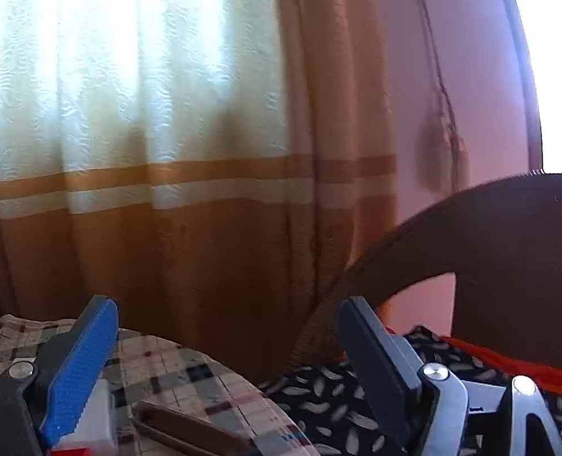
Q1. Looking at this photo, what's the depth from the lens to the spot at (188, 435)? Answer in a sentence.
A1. I'd say 20.0 cm.

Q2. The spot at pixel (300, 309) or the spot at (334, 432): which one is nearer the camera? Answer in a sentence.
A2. The spot at (334, 432) is in front.

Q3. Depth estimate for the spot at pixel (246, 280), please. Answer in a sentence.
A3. That's 56.8 cm.

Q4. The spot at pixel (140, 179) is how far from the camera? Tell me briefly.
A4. 53.8 cm.

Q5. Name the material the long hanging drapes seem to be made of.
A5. Woven fabric

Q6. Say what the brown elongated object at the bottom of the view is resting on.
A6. The brown elongated object is on the plaid cloth.

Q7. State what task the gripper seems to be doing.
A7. The open gripper seems to be reaching toward small items on a checked cloth.

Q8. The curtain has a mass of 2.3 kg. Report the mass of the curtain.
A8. The curtain has a mass of 2.3 kg.

